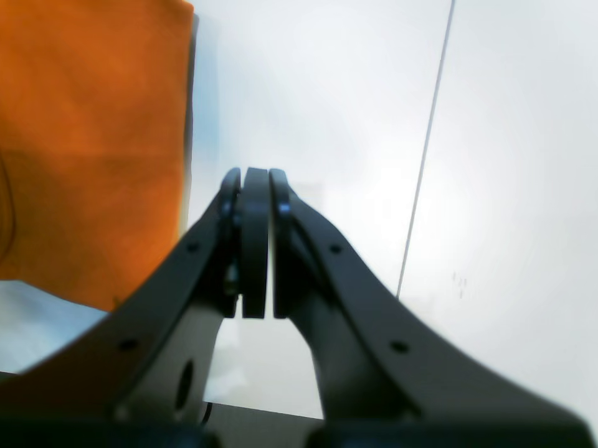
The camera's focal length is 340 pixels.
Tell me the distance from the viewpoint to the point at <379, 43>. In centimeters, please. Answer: I'd say 17.6 centimeters.
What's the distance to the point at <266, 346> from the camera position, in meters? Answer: Somewhere near 0.227 meters.
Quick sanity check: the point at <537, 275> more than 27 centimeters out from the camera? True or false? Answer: false
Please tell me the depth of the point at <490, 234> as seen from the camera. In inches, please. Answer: Depth: 8.0 inches.
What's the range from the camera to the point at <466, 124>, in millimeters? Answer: I'd estimate 187 millimeters.
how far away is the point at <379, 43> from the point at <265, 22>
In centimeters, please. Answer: They're about 5.9 centimeters apart.
